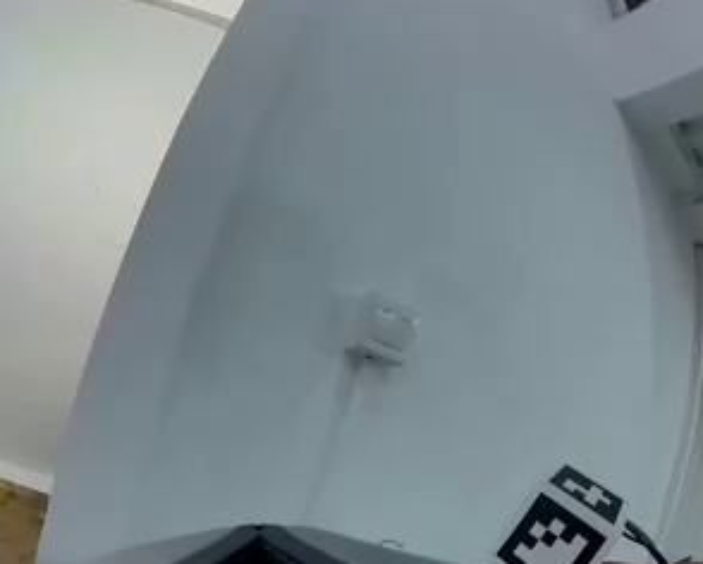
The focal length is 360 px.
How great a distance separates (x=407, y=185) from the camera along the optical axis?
61.4cm

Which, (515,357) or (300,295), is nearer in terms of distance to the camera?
(300,295)

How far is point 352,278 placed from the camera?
53.3 centimetres

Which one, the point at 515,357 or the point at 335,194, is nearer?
the point at 335,194

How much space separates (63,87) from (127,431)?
838 mm

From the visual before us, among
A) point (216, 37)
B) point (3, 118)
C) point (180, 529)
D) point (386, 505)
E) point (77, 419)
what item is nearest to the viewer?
point (77, 419)

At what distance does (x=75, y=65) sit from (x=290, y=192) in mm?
721

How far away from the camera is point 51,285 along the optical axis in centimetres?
58.3

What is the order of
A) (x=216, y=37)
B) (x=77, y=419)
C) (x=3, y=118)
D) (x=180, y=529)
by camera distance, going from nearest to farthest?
(x=77, y=419) < (x=180, y=529) < (x=3, y=118) < (x=216, y=37)

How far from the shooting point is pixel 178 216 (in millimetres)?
404

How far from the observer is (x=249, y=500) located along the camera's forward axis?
40.5cm

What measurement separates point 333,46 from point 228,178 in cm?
33.0

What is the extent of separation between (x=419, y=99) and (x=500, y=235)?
29.3 centimetres

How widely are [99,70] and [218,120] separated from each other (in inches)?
22.84

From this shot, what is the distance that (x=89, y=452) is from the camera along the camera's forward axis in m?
0.305

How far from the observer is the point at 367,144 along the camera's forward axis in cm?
58.5

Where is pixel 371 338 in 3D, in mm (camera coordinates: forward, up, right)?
(507, -78, 30)

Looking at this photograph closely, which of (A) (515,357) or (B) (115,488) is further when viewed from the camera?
(A) (515,357)

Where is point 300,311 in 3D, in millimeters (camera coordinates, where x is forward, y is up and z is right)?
(484, -39, -68)

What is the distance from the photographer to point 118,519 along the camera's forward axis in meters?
0.307

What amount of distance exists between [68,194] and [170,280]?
19.57 inches

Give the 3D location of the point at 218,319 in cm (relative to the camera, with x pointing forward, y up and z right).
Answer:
(42.6, -4.3, -16.3)

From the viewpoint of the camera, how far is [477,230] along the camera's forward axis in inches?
26.91
